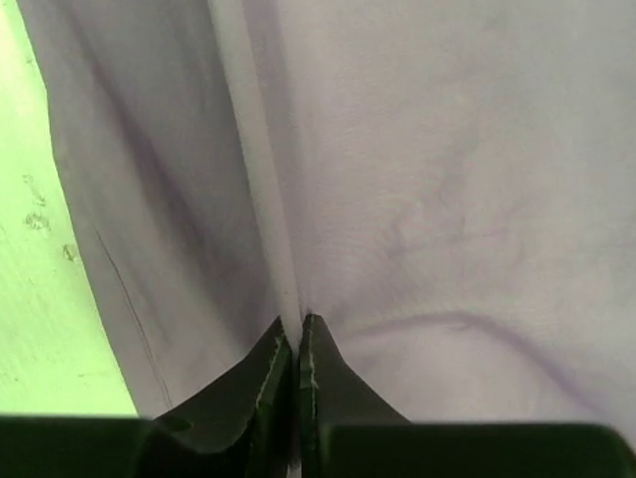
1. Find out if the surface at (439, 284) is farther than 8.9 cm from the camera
yes
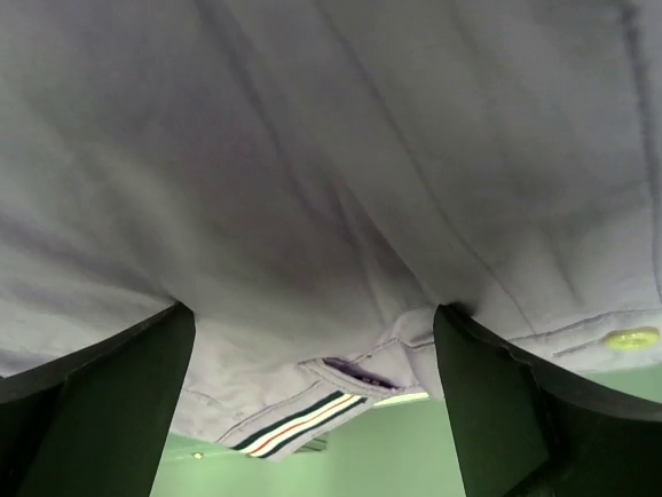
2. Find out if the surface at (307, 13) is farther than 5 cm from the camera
yes
